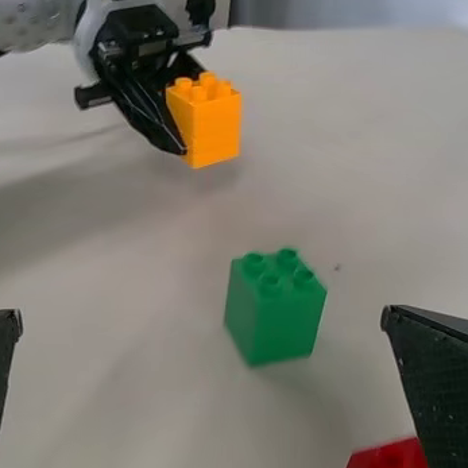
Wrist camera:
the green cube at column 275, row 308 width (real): 4.2cm
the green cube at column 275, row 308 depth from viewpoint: 21.1cm
